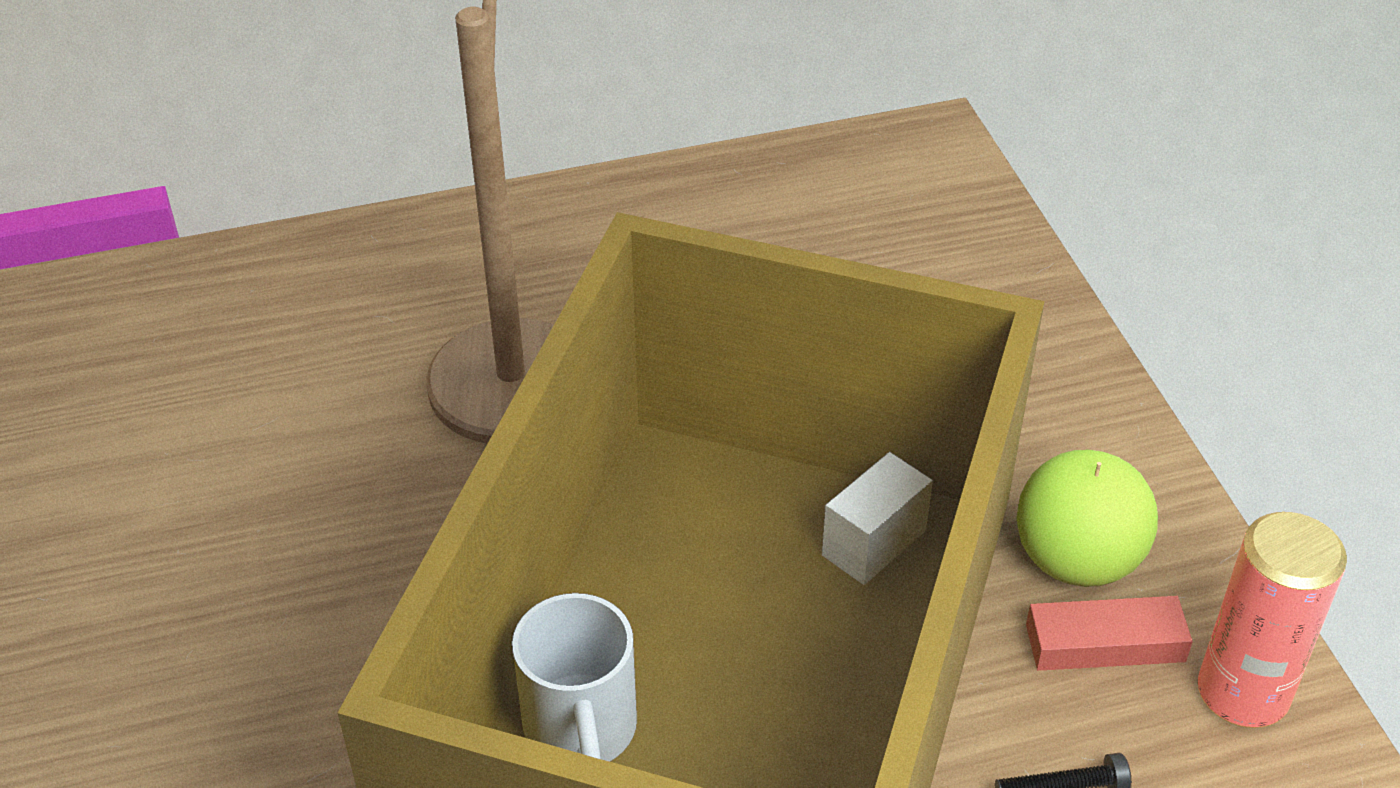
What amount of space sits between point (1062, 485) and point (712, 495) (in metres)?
0.224

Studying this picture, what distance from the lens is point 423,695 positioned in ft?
2.938

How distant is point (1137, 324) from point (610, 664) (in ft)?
5.039

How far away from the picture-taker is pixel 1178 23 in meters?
2.900

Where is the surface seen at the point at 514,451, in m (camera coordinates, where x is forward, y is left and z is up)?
(0.949, 0.098, -0.030)

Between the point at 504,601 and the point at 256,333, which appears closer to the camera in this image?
the point at 504,601

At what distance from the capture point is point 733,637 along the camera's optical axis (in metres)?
1.065

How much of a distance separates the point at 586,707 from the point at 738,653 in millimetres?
136

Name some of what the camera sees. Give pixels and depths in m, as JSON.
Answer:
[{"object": "block", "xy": [876, 518], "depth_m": 1.067}, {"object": "can", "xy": [1270, 618], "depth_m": 0.951}]

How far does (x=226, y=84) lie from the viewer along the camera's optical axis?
109.78 inches

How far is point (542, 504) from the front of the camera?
1019mm

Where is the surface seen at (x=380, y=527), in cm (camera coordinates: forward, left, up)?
(113.0, 20.1, -8.4)

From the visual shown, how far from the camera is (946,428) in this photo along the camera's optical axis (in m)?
1.101

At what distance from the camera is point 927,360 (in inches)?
41.99

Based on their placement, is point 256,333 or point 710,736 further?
point 256,333

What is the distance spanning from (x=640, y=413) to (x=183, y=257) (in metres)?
0.381

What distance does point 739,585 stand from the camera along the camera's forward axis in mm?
1093

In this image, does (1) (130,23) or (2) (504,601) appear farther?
(1) (130,23)
